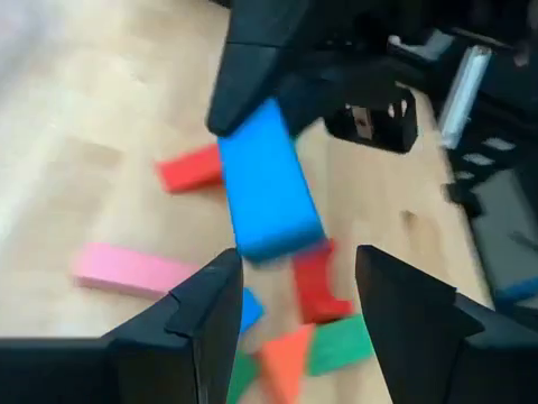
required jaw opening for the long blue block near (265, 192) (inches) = 0.9
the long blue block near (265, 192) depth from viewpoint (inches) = 4.1
